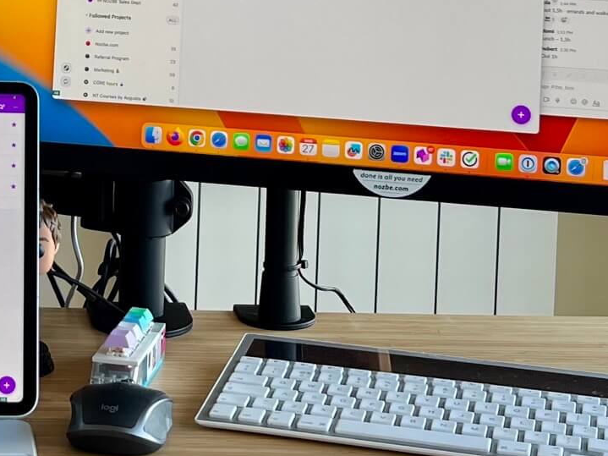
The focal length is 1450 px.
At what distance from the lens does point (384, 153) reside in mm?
1056

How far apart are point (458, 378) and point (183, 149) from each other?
26 cm

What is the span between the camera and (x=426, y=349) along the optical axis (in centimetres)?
112

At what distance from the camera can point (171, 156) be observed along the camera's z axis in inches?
42.3

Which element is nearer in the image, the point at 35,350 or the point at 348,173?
the point at 35,350

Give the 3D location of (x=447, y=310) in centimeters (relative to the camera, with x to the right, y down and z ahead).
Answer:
(21, 12, 219)

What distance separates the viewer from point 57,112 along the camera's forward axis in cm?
107

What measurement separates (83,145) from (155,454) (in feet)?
0.96

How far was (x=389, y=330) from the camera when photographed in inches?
46.3

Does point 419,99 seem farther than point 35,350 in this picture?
Yes

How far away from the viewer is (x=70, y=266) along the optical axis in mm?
2106

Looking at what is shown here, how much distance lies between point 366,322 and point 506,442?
306mm

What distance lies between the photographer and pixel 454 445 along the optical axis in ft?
2.95

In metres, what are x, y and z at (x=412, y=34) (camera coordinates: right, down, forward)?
(0.08, -0.14, 1.04)

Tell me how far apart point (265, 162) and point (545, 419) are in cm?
28

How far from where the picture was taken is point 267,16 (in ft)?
3.44

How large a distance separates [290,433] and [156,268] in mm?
289

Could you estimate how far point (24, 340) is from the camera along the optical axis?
89 centimetres

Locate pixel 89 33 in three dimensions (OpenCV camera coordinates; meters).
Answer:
(-0.16, -0.14, 1.06)

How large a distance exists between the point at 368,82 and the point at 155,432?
314 millimetres

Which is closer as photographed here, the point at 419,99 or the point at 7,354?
the point at 7,354
